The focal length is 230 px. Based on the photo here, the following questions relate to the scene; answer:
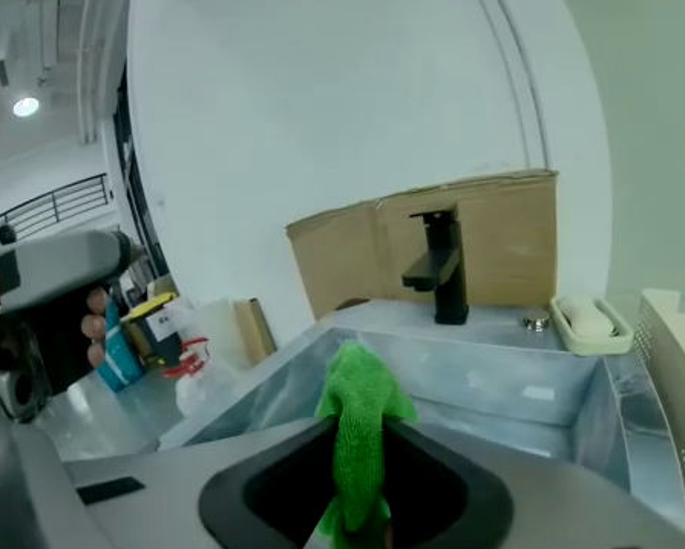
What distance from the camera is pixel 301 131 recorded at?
526 millimetres

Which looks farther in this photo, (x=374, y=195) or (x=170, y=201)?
(x=170, y=201)

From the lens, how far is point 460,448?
0.210 ft

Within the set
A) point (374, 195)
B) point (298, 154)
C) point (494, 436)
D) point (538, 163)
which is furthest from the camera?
point (298, 154)

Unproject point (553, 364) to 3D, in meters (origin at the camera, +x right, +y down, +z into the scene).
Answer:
(0.249, 0.101, 0.194)

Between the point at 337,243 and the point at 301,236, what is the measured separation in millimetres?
129

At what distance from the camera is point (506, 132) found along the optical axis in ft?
0.945

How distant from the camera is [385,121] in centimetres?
40.3

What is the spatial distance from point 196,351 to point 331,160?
74.9 centimetres

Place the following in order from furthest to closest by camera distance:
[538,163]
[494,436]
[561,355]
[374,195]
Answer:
1. [374,195]
2. [538,163]
3. [494,436]
4. [561,355]

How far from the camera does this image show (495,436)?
23.5 centimetres

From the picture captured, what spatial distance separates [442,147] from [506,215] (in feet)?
0.533

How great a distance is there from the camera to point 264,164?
63.9 centimetres

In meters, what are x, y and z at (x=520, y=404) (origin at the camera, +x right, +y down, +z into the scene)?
(0.244, 0.175, 0.233)

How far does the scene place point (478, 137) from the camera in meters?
0.317

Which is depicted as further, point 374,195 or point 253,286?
point 253,286

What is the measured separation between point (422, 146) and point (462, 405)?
450 mm

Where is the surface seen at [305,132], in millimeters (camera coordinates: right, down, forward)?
(-92, -343, 520)

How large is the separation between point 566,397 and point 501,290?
195 millimetres

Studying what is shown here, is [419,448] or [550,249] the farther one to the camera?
[550,249]

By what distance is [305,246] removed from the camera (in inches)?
24.37

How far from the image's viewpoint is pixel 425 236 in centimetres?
40.0

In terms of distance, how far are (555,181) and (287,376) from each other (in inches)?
19.66
